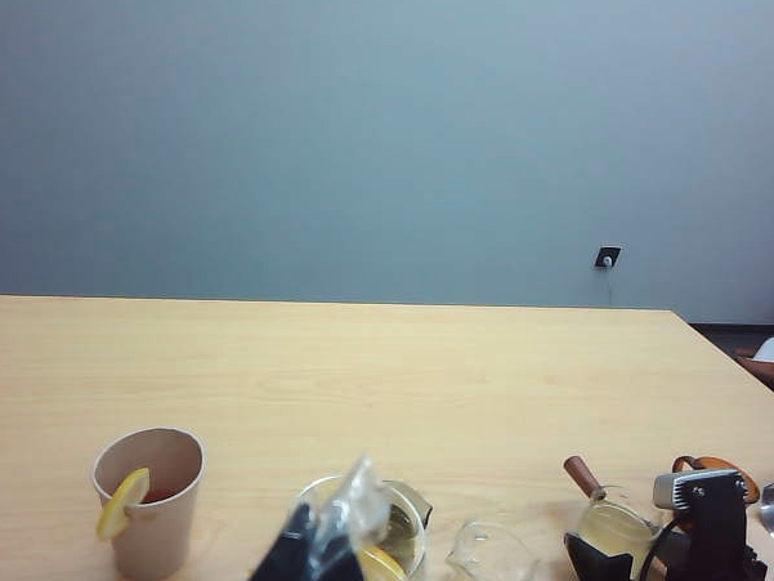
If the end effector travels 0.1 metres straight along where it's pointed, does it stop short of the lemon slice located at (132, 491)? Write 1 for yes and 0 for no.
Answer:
1
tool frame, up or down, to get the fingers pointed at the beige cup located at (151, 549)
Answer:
For pointing at the beige cup located at (151, 549), the required vertical shift in the tool frame is down.
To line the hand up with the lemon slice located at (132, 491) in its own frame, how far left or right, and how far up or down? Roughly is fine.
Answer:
The gripper should go 15 centimetres to the left and 22 centimetres down.
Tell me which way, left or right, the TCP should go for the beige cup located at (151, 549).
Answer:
Confirmed: left.
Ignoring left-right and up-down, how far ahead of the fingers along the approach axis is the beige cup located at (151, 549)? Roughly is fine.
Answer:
21 centimetres or so.
